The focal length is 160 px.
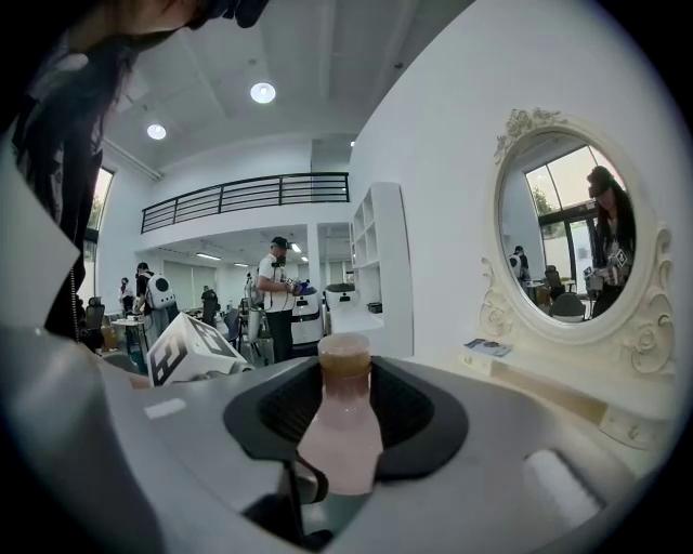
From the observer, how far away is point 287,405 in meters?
0.066

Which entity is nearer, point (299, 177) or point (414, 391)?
point (414, 391)

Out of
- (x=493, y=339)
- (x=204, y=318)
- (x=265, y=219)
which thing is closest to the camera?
(x=493, y=339)

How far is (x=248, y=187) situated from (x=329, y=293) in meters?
3.331

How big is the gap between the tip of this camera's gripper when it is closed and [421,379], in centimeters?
5.8

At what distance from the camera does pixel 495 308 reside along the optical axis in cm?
47.9

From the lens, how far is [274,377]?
7.2cm

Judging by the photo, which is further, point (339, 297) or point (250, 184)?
point (250, 184)

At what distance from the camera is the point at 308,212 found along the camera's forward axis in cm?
332.5

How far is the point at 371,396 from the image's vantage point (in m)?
0.097

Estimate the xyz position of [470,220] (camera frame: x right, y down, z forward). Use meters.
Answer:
(0.533, -0.236, 0.587)

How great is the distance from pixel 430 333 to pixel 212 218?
466.4 cm

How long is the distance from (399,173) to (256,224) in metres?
3.174

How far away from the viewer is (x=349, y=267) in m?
5.518

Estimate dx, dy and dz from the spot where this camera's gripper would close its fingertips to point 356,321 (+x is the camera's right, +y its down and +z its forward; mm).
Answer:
(96, 359, 1289)

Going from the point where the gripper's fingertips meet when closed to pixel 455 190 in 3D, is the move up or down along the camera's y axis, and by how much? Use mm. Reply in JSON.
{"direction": "up", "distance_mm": 458}

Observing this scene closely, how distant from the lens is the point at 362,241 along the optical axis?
1.788 metres

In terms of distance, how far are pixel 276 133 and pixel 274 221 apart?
2.488 meters

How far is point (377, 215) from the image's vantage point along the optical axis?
3.973 ft

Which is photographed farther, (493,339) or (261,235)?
(261,235)

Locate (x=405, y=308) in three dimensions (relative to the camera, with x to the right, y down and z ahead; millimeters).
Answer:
(450, 261, 1195)

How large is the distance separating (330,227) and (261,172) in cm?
239.6

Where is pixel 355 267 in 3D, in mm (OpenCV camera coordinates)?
(108, -84, 1942)

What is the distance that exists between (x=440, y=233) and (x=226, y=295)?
7.648 meters

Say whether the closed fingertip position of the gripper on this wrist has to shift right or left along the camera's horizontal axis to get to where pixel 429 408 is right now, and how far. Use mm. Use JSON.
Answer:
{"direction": "right", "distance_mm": 40}

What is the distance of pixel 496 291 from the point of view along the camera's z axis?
47.4cm

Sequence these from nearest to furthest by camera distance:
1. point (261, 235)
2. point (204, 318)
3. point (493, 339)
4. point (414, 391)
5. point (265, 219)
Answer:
1. point (414, 391)
2. point (493, 339)
3. point (204, 318)
4. point (265, 219)
5. point (261, 235)
